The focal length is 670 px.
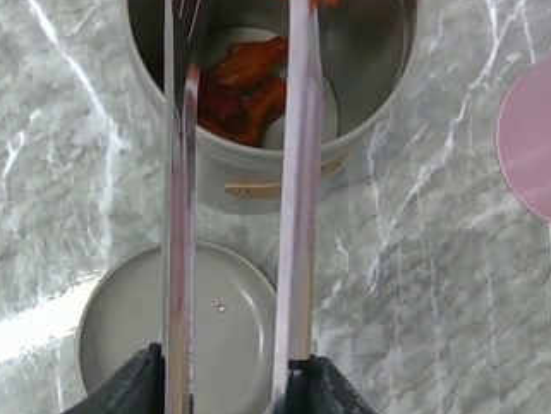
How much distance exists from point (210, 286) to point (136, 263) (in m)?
0.045

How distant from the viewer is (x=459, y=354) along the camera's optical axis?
38.6 cm

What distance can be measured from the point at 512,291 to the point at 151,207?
21.5 cm

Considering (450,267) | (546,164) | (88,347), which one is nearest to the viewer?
(88,347)

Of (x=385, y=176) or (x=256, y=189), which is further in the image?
(x=385, y=176)

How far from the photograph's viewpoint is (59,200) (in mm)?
372

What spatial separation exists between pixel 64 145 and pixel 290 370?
28.4 centimetres

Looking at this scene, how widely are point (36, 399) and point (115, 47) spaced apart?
20.0 cm

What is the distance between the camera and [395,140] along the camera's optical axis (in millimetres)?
399

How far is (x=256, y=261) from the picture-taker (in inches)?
14.97

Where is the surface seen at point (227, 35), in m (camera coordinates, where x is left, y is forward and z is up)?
(0.026, 0.371, 0.090)

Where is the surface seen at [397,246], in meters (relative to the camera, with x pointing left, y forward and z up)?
(-0.070, 0.390, -0.023)

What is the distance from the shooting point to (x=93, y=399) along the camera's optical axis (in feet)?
0.353

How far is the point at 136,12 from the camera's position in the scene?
0.791 ft

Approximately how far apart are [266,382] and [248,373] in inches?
0.46

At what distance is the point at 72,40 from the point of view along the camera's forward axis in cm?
38.5

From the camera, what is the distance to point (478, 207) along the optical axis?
1.310ft

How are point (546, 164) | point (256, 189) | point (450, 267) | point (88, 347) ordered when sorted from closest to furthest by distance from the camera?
1. point (256, 189)
2. point (88, 347)
3. point (546, 164)
4. point (450, 267)

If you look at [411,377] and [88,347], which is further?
[411,377]

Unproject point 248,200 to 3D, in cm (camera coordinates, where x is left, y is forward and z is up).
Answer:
(1.3, 32.8, 0.3)

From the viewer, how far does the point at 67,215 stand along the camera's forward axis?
371 millimetres

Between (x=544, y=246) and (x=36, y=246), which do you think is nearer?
(x=36, y=246)

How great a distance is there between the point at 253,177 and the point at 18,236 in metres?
0.169
